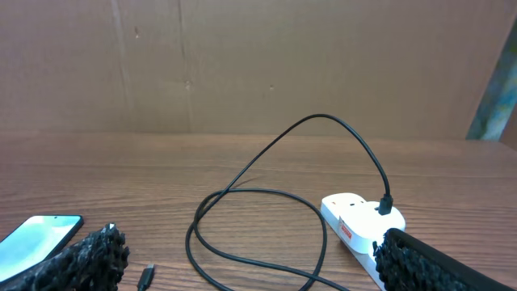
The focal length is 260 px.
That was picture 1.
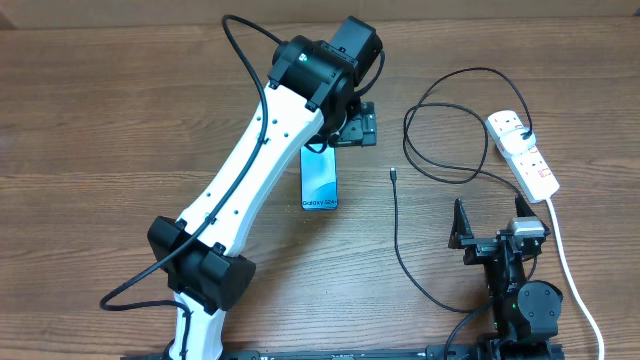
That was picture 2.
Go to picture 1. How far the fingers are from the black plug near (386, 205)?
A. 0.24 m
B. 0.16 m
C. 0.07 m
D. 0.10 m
A. 0.24 m
